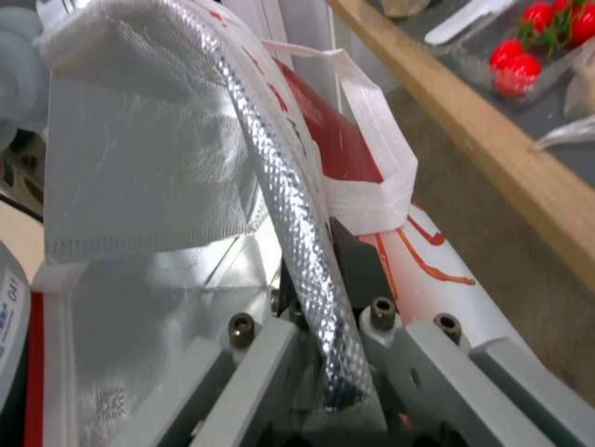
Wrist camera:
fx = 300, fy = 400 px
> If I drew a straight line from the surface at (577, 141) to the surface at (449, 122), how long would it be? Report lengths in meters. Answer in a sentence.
Measured point to point, the surface at (577, 141) and the surface at (449, 122) are 0.101 m apart.
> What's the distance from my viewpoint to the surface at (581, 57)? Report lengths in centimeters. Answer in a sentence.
The estimated depth of the surface at (581, 57) from the camera is 25.0 cm.
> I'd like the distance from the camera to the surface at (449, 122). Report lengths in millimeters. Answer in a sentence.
The range from the camera to the surface at (449, 122) is 306 mm.
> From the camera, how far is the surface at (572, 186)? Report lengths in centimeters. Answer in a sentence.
The surface at (572, 186) sits 22.7 cm from the camera.
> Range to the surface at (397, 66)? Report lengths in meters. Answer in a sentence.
The z-distance from the camera to the surface at (397, 66) is 0.379 m.
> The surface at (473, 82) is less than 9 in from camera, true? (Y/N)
N
